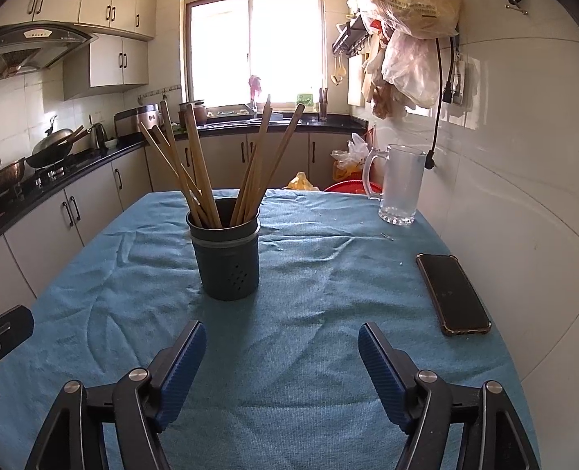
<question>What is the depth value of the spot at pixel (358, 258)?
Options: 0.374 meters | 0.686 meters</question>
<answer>0.374 meters</answer>
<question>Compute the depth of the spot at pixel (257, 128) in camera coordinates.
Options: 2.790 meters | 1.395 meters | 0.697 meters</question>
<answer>1.395 meters</answer>
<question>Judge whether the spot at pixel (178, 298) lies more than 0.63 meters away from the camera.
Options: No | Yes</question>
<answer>No</answer>
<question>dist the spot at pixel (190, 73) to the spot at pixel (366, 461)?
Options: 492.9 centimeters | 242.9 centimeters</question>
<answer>242.9 centimeters</answer>
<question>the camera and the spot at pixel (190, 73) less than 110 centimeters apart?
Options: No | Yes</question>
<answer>No</answer>
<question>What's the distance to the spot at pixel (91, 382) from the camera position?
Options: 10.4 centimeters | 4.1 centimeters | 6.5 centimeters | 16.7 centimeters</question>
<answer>16.7 centimeters</answer>
